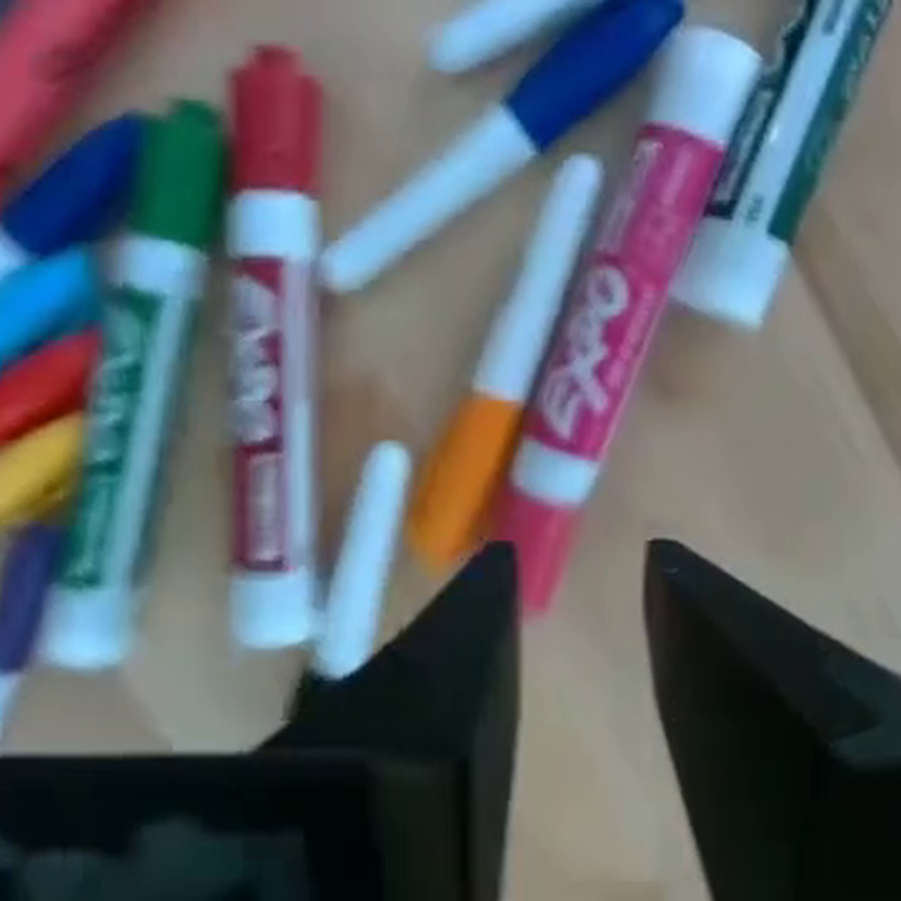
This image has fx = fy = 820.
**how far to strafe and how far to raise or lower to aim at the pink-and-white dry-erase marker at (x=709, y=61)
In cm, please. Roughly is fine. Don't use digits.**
Right: two centimetres, then up: seven centimetres

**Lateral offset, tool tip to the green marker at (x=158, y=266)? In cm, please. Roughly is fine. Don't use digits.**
Left: eight centimetres

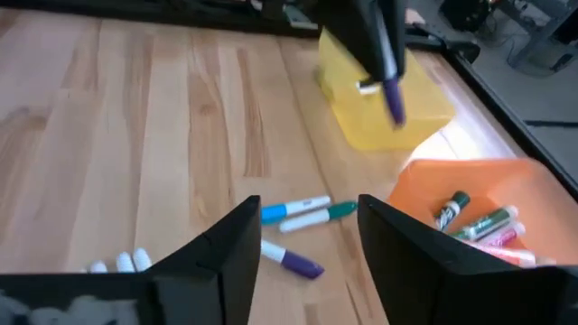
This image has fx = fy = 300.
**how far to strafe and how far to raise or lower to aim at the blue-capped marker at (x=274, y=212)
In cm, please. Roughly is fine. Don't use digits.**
Left: two centimetres, then down: nine centimetres

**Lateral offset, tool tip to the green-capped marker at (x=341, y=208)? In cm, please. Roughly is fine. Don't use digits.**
Right: four centimetres

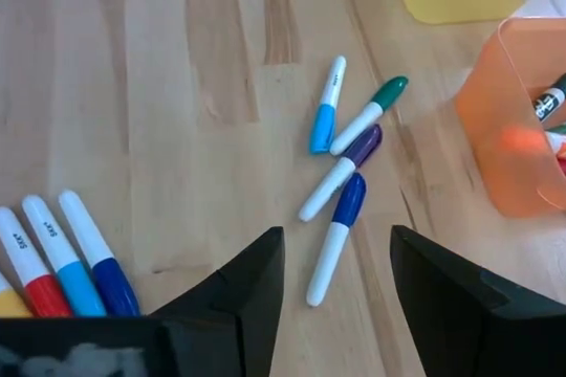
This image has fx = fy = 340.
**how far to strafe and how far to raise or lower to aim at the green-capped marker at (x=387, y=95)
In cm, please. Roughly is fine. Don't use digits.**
Right: five centimetres, then up: three centimetres

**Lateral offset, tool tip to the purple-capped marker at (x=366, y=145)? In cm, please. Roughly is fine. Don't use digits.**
Right: three centimetres

